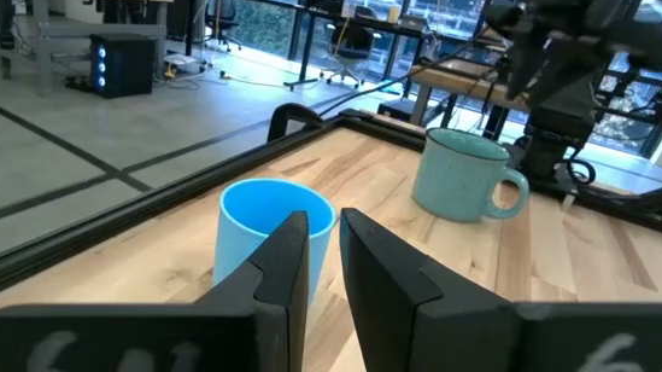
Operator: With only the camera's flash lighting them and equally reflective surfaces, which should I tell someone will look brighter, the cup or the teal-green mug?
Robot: the cup
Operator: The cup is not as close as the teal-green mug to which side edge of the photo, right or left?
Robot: right
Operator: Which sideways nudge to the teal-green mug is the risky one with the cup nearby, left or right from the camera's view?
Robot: left
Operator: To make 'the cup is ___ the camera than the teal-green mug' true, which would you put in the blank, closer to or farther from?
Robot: closer to
